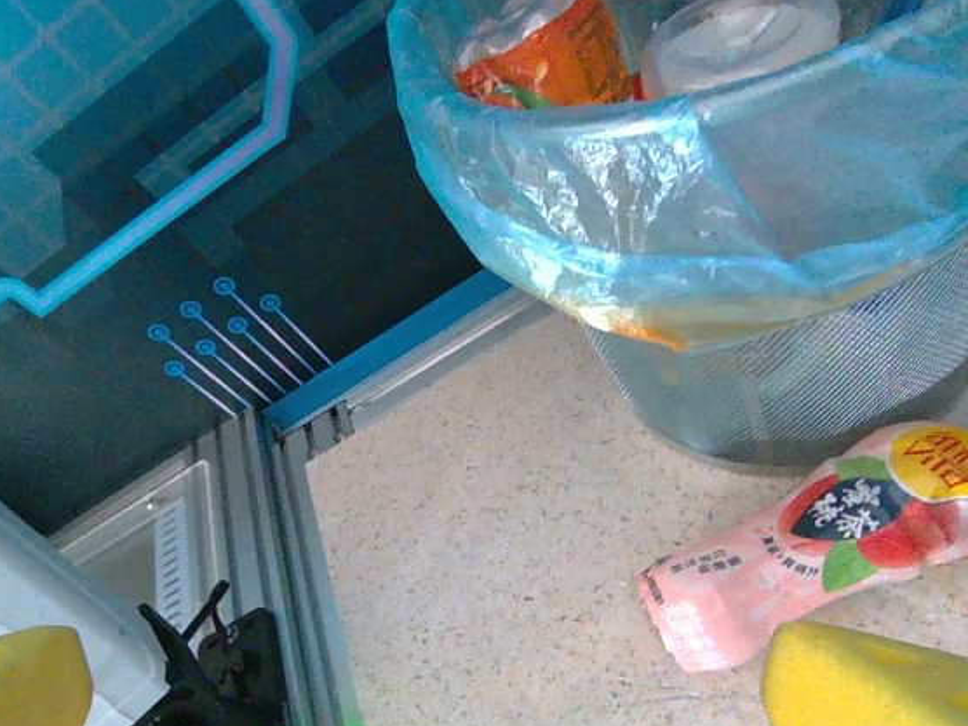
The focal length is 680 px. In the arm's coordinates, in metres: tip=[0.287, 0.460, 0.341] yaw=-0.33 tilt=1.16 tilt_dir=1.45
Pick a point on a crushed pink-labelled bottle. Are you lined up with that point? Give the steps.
Crushed pink-labelled bottle: pixel (881, 512)
Where the gripper would land if it went straight down: below the image
Error right in the image ≈ 0.107 m
Error up in the image ≈ 0.118 m
Image right, in the arm's axes = (cos(yaw), sin(yaw)) = (cos(-0.33), sin(-0.33)) = (0.946, -0.324)
Image up, in the arm's axes = (-sin(yaw), cos(yaw)) = (0.324, 0.946)
Move = error right × image right + error up × image up = 0.107 × (0.946, -0.324) + 0.118 × (0.324, 0.946) = (0.139, 0.077) m
Goal = tip + move = (0.287, 0.460) + (0.139, 0.077) = (0.426, 0.537) m
Length of the move = √(0.139² + 0.077²) = 0.159 m
Lined up (within 0.02 m)? 0.159 ≥ 0.02, so no
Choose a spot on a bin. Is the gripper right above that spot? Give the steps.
Bin: pixel (768, 225)
Where the gripper would land if it went straight down: below the image
Error right in the image ≈ 0.080 m
Error up in the image ≈ 0.140 m
Image right, in the arm's axes = (cos(yaw), sin(yaw)) = (cos(-0.33), sin(-0.33)) = (0.946, -0.324)
Image up, in the arm's axes = (-sin(yaw), cos(yaw)) = (0.324, 0.946)
Move = error right × image right + error up × image up = 0.080 × (0.946, -0.324) + 0.140 × (0.324, 0.946) = (0.121, 0.107) m
Goal = tip + move = (0.287, 0.460) + (0.121, 0.107) = (0.408, 0.567) m
Length of the move = √(0.121² + 0.107²) = 0.162 m
Lined up (within 0.02 m)? 0.162 ≥ 0.02, so no
